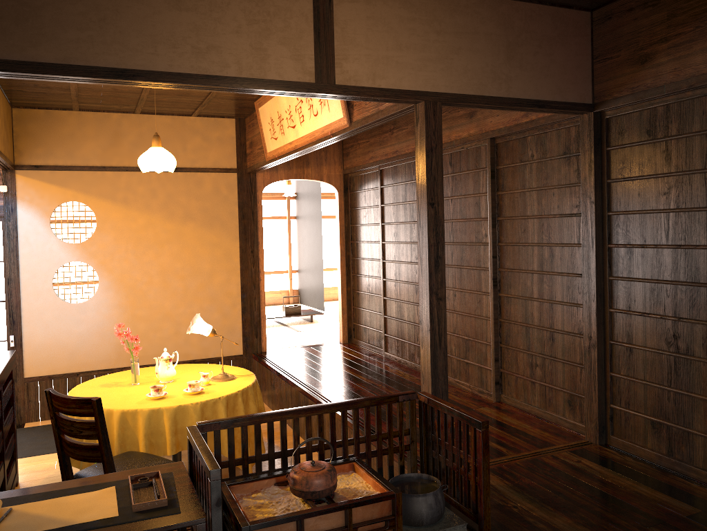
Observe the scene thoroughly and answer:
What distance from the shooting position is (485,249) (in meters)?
4.74

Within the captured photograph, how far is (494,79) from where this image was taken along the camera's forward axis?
3.37m

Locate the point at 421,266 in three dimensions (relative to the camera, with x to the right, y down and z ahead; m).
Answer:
(0.36, 0.10, 3.28)

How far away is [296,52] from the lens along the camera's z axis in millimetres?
2915

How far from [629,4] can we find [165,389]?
380 cm

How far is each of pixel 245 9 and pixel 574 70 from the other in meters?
1.96

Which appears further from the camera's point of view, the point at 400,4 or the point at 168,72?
the point at 400,4

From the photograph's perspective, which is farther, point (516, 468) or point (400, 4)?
point (516, 468)

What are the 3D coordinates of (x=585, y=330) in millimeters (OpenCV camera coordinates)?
(1429, 510, 3765)

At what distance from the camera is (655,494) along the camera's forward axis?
9.89 feet

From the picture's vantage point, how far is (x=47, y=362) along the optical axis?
600cm

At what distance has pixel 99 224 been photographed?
243 inches

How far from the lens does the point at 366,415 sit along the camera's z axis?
9.99 ft

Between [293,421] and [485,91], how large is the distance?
6.57ft

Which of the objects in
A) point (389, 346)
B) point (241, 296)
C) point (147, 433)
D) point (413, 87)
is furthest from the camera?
point (241, 296)

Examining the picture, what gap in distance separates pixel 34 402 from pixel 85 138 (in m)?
2.63

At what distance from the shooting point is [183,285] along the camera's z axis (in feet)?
21.3

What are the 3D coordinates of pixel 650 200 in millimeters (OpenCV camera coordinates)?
(1644, -259, 3384)

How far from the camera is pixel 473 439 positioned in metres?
2.71

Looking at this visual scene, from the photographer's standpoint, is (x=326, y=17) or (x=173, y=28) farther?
(x=326, y=17)

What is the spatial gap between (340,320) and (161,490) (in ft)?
16.2

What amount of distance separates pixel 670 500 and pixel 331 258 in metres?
13.6

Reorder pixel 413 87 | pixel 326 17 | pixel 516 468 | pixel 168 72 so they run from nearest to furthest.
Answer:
pixel 168 72, pixel 326 17, pixel 413 87, pixel 516 468
